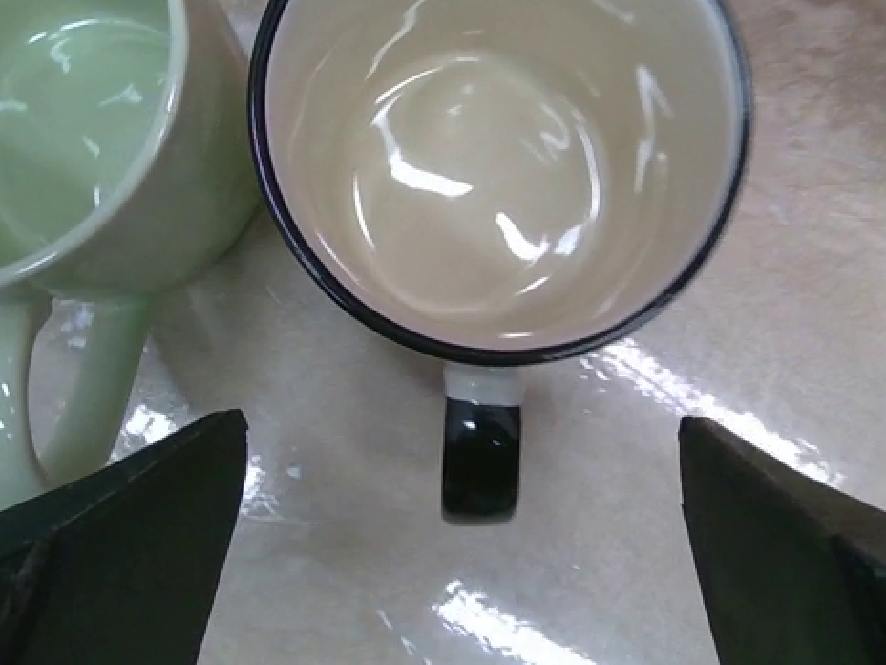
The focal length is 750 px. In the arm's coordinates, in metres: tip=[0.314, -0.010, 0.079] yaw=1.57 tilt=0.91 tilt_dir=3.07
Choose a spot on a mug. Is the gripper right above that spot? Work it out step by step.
Mug: at (62, 67)
Spot straight below the gripper: (459, 436)
Error right in the picture ~ -0.109 m
Error up in the picture ~ 0.096 m
Picture right, in the arm's axes = (cos(yaw), sin(yaw)) = (cos(1.57), sin(1.57)) = (0.001, 1.000)
Picture up, in the arm's axes = (-sin(yaw), cos(yaw)) = (-1.000, 0.001)
Move = error right * picture right + error up * picture up = -0.109 * (0.001, 1.000) + 0.096 * (-1.000, 0.001) = (-0.096, -0.109) m
New position = tip + move = (0.314, -0.010) + (-0.096, -0.109) = (0.218, -0.119) m
Length of the move = sqrt((-0.096)**2 + (-0.109)**2) = 0.145 m
Lined up (within 0.02 m)? 0.145 >= 0.02, so no
